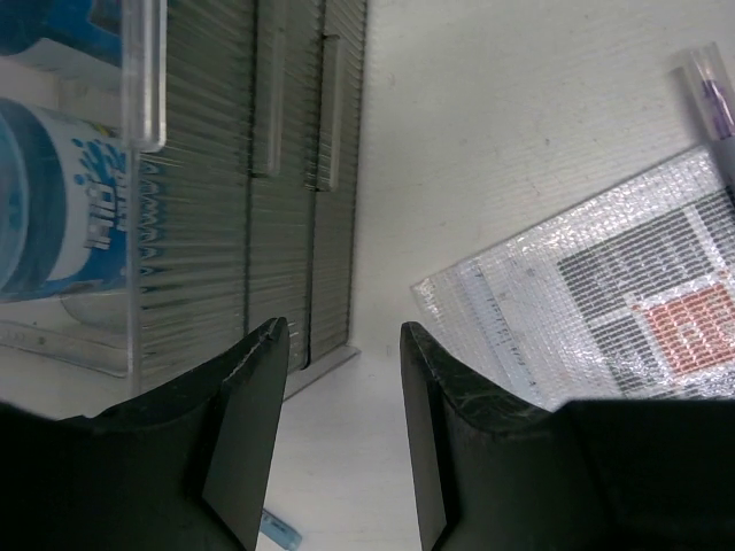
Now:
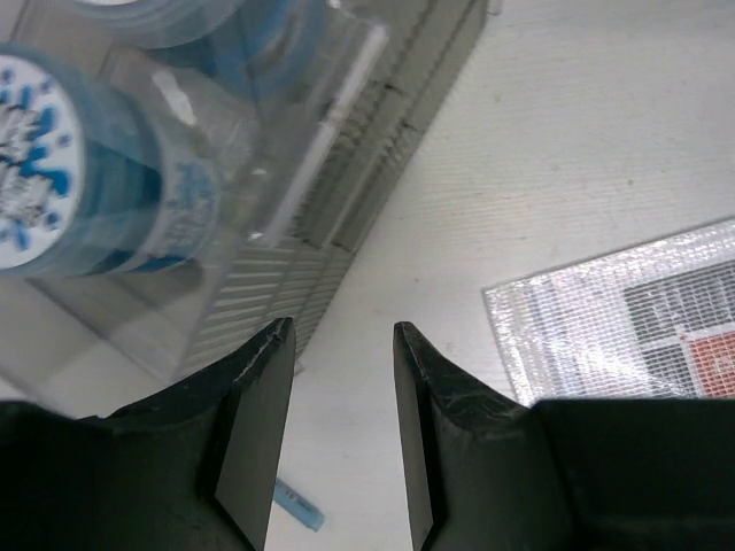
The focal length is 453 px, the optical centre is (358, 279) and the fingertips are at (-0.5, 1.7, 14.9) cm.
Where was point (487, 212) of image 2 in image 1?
[402, 203]
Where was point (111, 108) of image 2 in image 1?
out of view
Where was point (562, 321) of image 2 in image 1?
[496, 308]
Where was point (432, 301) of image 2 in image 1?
[361, 307]
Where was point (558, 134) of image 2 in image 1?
[461, 105]
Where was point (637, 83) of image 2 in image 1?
[535, 30]
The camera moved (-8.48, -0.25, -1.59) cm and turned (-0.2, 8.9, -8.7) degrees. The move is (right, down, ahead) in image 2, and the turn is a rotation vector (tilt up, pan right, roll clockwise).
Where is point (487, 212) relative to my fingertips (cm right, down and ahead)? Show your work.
In image 1: (402, 203)
Lens distortion: small
Without the rotation = (402, 203) rotated by (0.2, -8.9, 8.7) degrees = (343, 204)
Shift in x = 343 - 487 = -144 px
Pixels from centre = 343 - 358 = -15 px
Depth = (focal length · move right - pixels from centre · move ahead) / shift = (453 · (-8.48) - (-15) · (-1.59)) / (-144) = (-3841.44 - 23.85) / (-144) = -3865.29 / (-144) = 26.8 cm
Right of the camera = (x - centre x) · depth / focal length = (487 - 358) · 26.8 / 453 = 7.6 cm
Down from the camera = (y - centre y) · depth / focal length = (212 - 279) · 26.8 / 453 = -4.0 cm
Offset = (right, down, depth) - fingertips = (7.6, -4.0, 26.8) - (-0.5, 1.7, 14.9) = (8.1, -5.7, 11.9) cm
Would the fingertips close on that exact spot? no
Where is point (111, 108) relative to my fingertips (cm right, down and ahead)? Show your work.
In image 1: out of view, so can't triangulate
Estimated depth ≈ 13.5 cm
Right of the camera ≈ -7.5 cm
Down from the camera ≈ -5.2 cm
Offset = (right, down, depth) - fingertips = (-7.5, -5.2, 13.5) - (-0.5, 1.7, 14.9) = (-7.0, -6.9, -1.4) cm
Would the fingertips close on that exact spot? no
